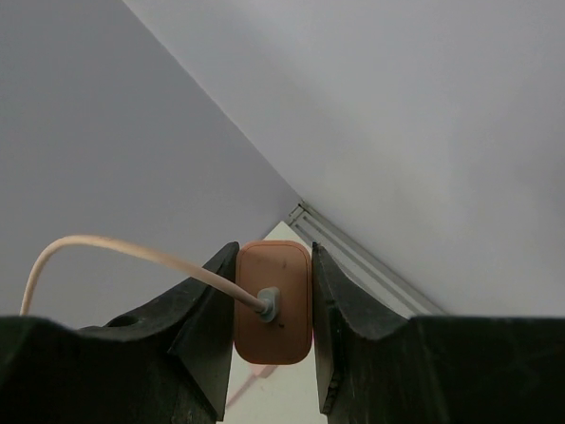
Looking through the camera, the point at (x=157, y=114) is about seventy-six centimetres away.
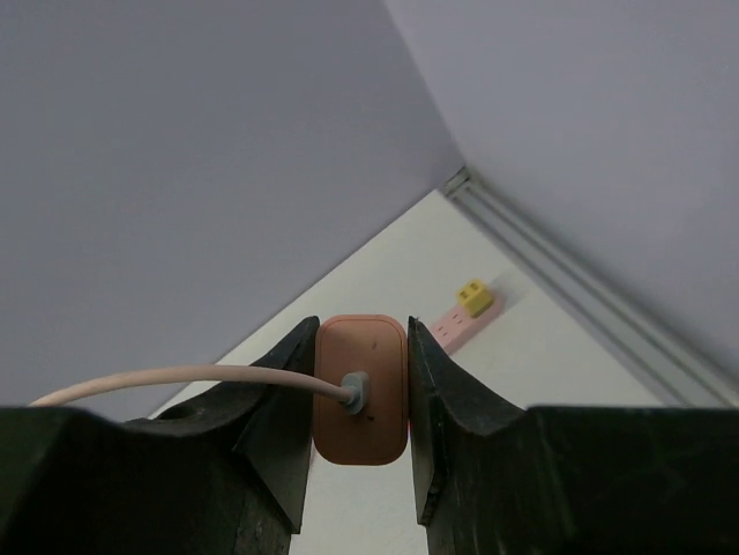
Looking through the camera, the point at (x=575, y=117) is about forty-five centimetres away.
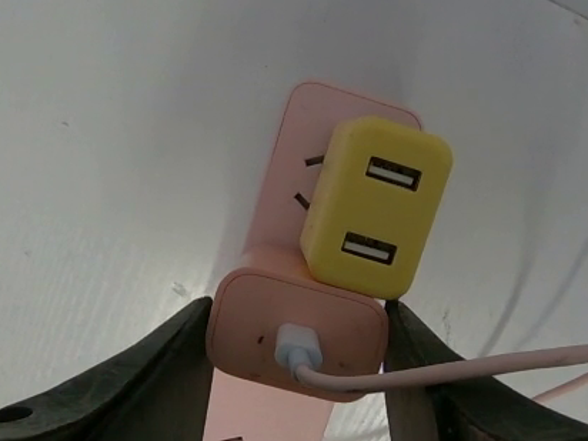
Looking through the camera, the point at (x=357, y=209) is about thirteen centimetres away.
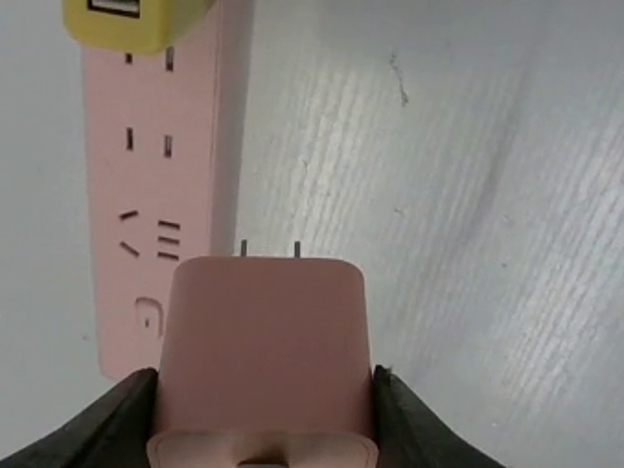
Looking through the camera, the point at (x=586, y=242) is about twenty-five centimetres away.
